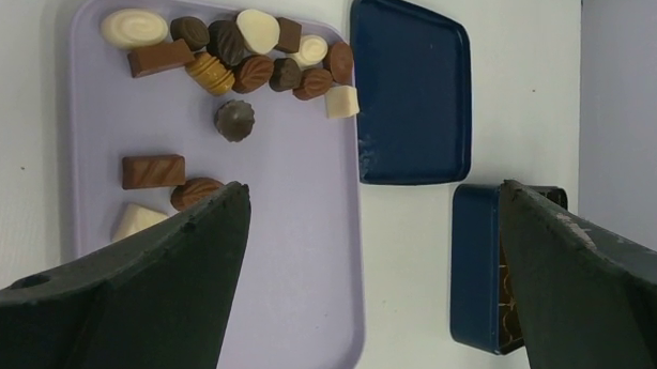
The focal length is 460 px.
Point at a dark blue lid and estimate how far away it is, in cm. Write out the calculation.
Pixel: (410, 44)
Edge pixels: (409, 3), (414, 184)
Apparent size = √((414 − 409)² + (184 − 3)²) = 181 px
Physical size ≈ 18.9 cm
Depth = focal length × physical size / apparent size = 460 × 18.9 / 181 = 48.0 cm
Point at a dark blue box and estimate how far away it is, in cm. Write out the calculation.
Pixel: (486, 329)
Edge pixels: (463, 185), (489, 351)
Apparent size = √((489 − 463)² + (351 − 185)²) = 168 px
Physical size ≈ 17.9 cm
Depth = focal length × physical size / apparent size = 460 × 17.9 / 168 = 49.0 cm
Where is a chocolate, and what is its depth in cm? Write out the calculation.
Pixel: (256, 68)
Edge pixels: (235, 91), (269, 58)
Apparent size = √((269 − 235)² + (91 − 58)²) = 47 px
Physical size ≈ 3.5 cm
Depth = focal length × physical size / apparent size = 460 × 3.5 / 47 = 34.3 cm
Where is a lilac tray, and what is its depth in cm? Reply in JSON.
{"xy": [293, 340], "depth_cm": 36.9}
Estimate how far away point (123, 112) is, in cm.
28.6
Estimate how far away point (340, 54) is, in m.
0.395
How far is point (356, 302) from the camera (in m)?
0.417
